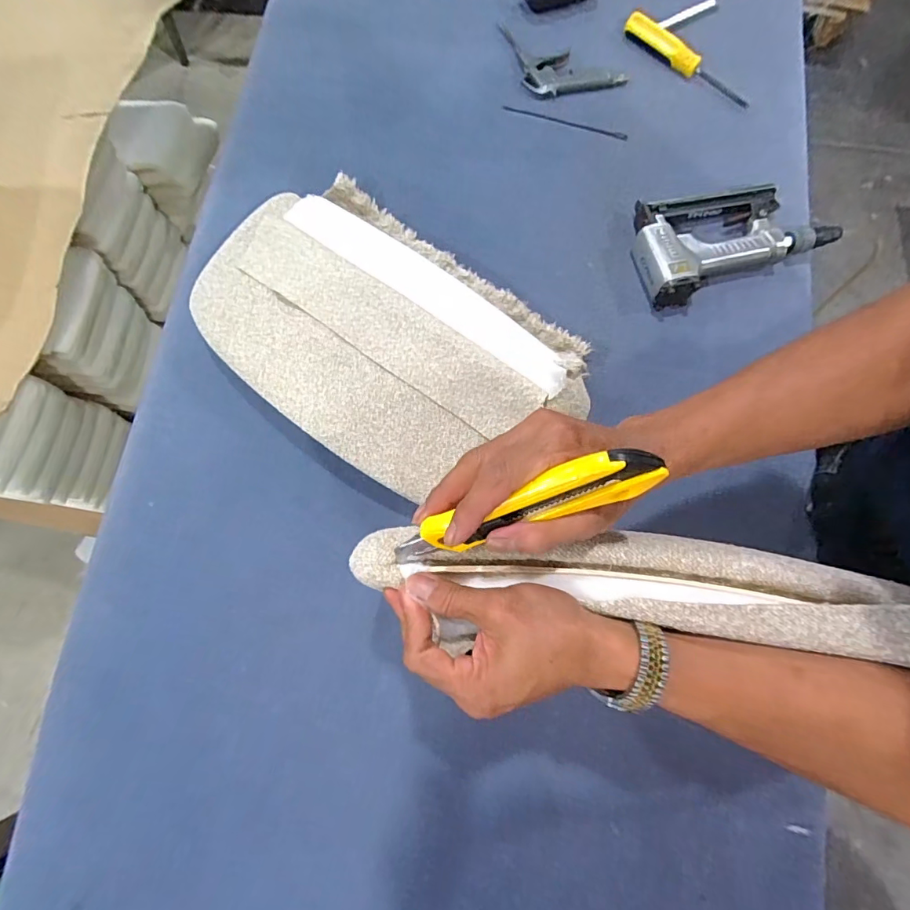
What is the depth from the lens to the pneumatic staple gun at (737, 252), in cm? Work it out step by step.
Edges: (652, 307), (841, 226)
Real size parallel to the image plane ≈ 24.6 cm
Apparent size = √((841 − 652)² + (307 − 226)²) = 206 px
Focal length ≈ 470 px
Depth = focal length × real size ÷ apparent size = 470 × 24.6 ÷ 206 = 56.1 cm
